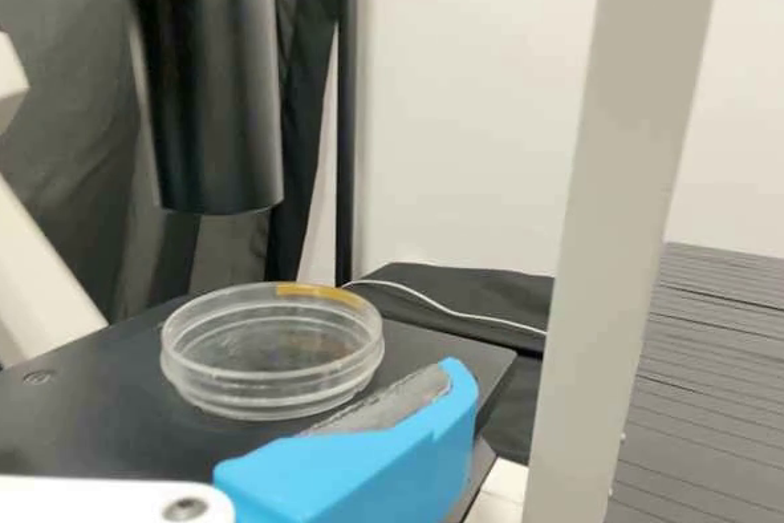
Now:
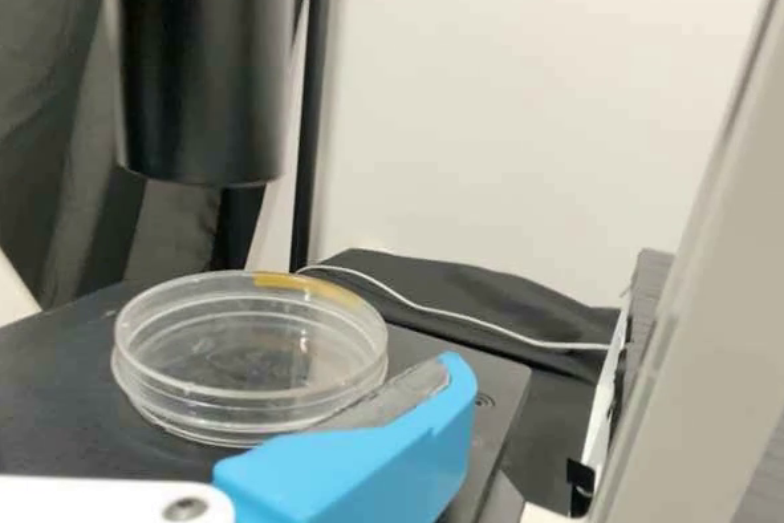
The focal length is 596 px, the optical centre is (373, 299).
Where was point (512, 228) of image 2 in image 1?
[543, 232]
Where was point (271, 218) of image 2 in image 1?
[316, 240]
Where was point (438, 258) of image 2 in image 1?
[474, 265]
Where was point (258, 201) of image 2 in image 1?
[303, 226]
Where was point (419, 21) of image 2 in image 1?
[439, 45]
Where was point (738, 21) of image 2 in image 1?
[745, 15]
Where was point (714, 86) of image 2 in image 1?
[728, 79]
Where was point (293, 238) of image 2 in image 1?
[337, 256]
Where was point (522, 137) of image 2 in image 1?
[544, 144]
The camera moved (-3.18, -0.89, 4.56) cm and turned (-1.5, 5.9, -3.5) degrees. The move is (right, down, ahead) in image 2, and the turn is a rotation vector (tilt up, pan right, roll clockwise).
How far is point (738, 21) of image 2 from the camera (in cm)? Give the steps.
Match in image 1: (745, 15)
Lens distortion: small
With the camera's turn undone = (745, 15) rotated by (1.5, -5.9, 3.5) degrees = (684, 33)
Parallax in x = 684 - 738 = -54 px
Pixels from centre = 684 - 373 = 311 px
Depth = (focal length * move right - pixels from centre * move ahead) / parallax = (596 * (-3.18) - 311 * 4.56) / (-54) = (-1895.28 - 1418.16) / (-54) = -3313.44 / (-54) = 61.4 cm
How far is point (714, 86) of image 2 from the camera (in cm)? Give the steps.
Match in image 1: (728, 79)
Lens distortion: small
With the camera's turn undone = (728, 79) rotated by (1.5, -5.9, 3.5) degrees = (665, 93)
Parallax in x = 665 - 714 = -49 px
Pixels from centre = 665 - 373 = 292 px
Depth = (focal length * move right - pixels from centre * move ahead) / parallax = (596 * (-3.18) - 292 * 4.56) / (-49) = (-1895.28 - 1331.52) / (-49) = -3226.8 / (-49) = 65.9 cm
